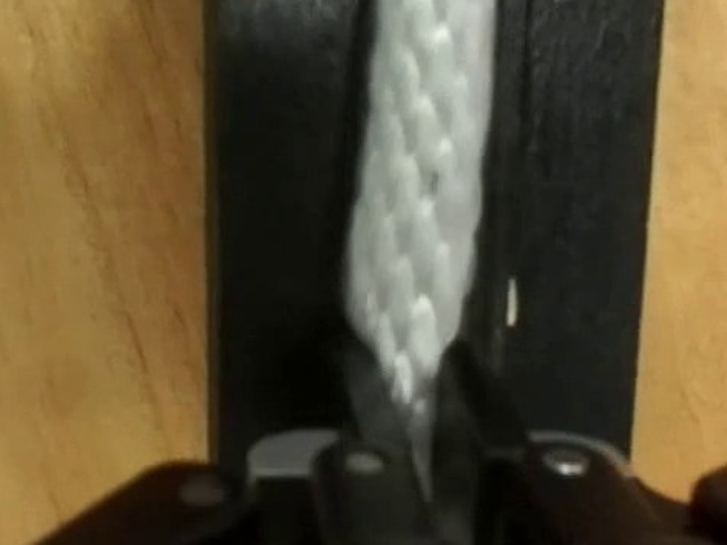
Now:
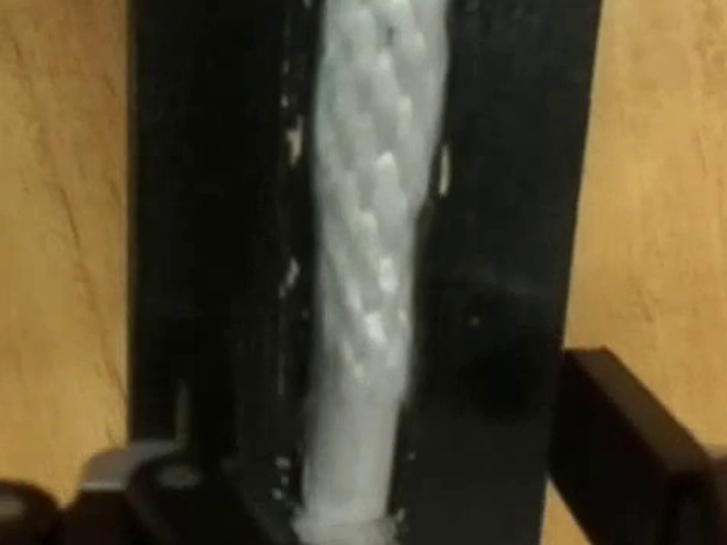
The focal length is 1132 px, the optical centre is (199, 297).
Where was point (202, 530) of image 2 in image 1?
on the gripper
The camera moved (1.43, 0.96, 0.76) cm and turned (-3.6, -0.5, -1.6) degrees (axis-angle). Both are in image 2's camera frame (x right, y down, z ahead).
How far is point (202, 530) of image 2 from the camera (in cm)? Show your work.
Match in image 1: it moves with the camera, so can't triangulate
Depth by eye: about 11.3 cm
